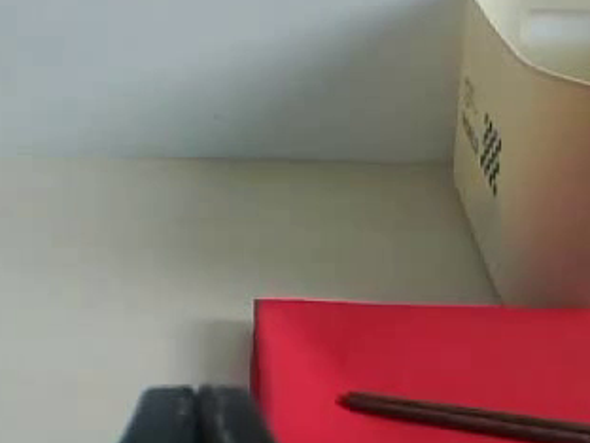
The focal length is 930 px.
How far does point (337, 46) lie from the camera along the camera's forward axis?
2.178 feet

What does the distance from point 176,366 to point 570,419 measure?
185 millimetres

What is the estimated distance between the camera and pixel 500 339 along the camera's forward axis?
485 millimetres

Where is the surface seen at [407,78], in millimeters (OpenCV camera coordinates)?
(80, -102, 677)

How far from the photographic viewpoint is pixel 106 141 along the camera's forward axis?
686mm

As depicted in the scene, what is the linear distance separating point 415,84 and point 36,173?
281 mm

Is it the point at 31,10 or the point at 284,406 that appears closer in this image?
the point at 284,406

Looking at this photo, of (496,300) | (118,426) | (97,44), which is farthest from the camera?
(97,44)

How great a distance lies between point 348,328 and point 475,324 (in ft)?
0.217

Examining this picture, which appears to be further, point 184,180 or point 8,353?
point 184,180

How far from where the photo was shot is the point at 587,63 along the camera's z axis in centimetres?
69.0

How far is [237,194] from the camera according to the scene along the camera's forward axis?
2.135ft

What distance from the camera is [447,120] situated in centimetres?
69.3

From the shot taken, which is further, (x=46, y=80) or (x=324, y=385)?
(x=46, y=80)

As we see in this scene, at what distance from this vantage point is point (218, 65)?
667 mm

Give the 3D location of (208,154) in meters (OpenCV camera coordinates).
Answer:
(-0.065, -0.051, 0.698)

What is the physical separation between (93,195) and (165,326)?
171mm

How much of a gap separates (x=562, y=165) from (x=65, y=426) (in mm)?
273

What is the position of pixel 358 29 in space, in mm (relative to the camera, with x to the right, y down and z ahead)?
(44, -135, 660)

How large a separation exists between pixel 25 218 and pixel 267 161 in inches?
7.54

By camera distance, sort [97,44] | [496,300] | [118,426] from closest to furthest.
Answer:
[118,426] < [496,300] < [97,44]

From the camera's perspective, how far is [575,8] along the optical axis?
65.8cm

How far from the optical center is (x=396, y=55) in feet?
2.200
